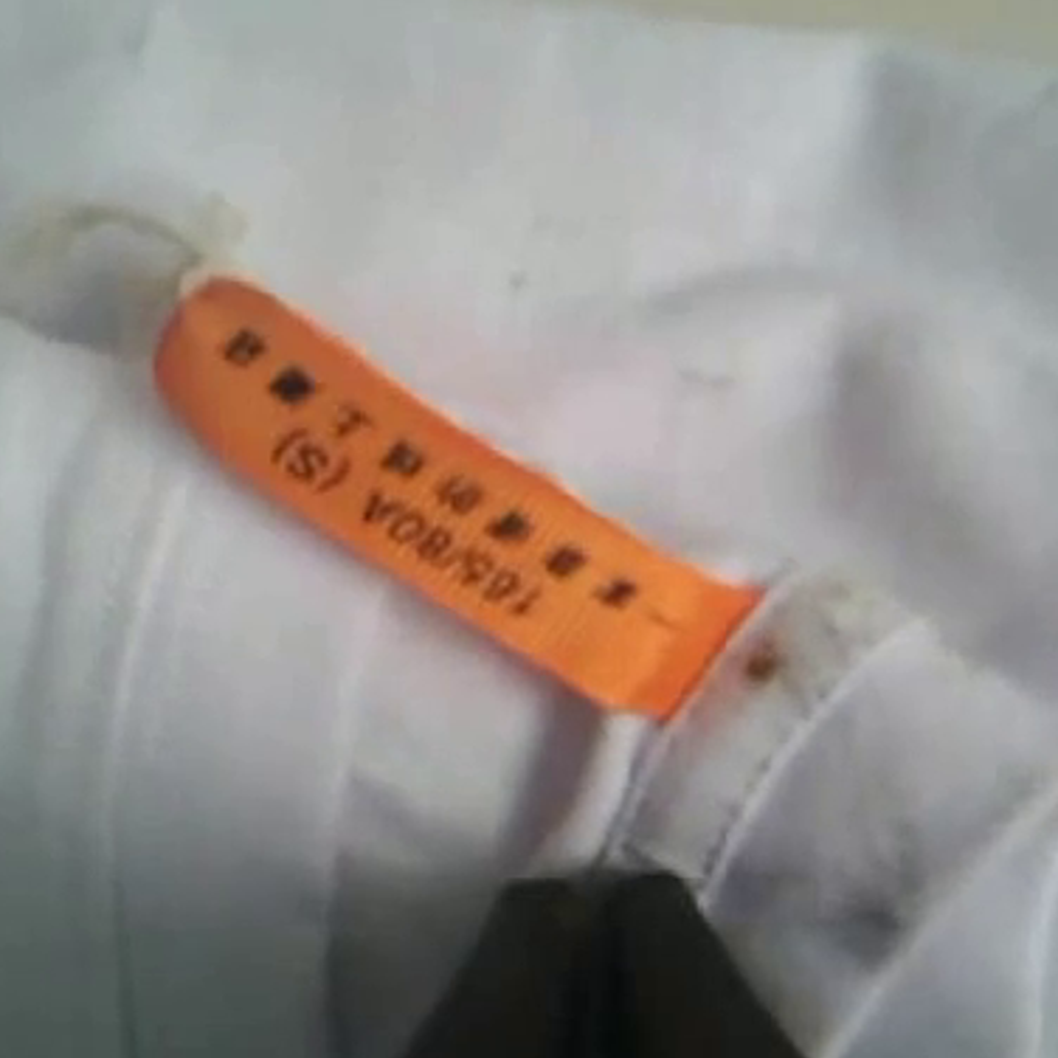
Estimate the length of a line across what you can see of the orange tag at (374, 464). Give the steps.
True size ≈ 5.2 cm
Endpoints: (160, 335), (710, 666)
Size in the image = √((710 − 160)² + (666 − 335)²) = 642 px
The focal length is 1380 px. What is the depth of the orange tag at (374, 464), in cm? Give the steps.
Distance = focal length × true size / size in the image = 1380 × 5.2 / 642 = 11.2 cm
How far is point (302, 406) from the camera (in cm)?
11.0
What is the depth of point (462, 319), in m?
0.122
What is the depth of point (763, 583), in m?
0.121
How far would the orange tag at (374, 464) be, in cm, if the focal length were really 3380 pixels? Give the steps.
Distance = focal length × true size / size in the image = 3380 × 5.2 / 642 = 27.4 cm
